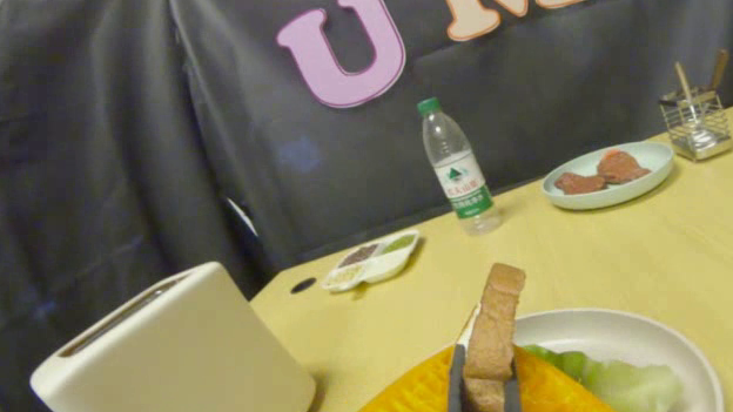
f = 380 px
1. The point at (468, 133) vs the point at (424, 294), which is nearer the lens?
point at (424, 294)
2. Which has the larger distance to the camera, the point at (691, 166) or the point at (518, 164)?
point at (518, 164)
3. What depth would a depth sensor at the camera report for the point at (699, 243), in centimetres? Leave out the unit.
26.4
